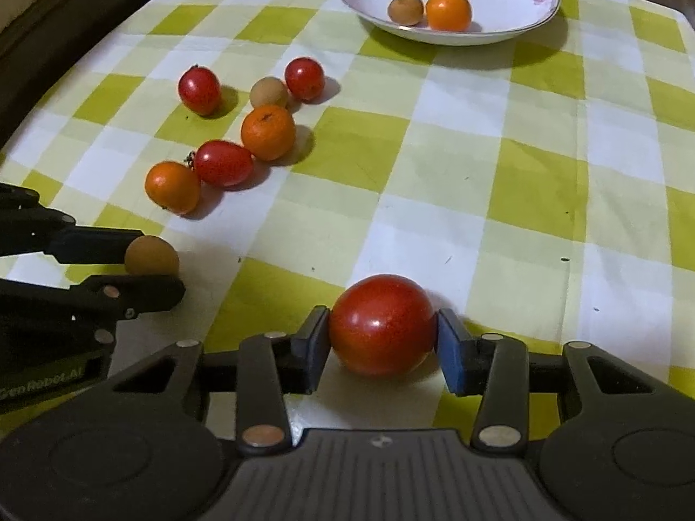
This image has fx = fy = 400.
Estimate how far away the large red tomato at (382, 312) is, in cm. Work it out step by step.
Physical span ≈ 3.4 cm
Endpoints: (382, 274), (382, 376)
Span in pixels = 376 - 274 = 102 px
Distance = focal length * physical span / span in pixels = 400 * 3.4 / 102 = 13.3 cm
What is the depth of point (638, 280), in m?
0.179
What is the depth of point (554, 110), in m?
0.241
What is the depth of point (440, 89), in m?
0.254
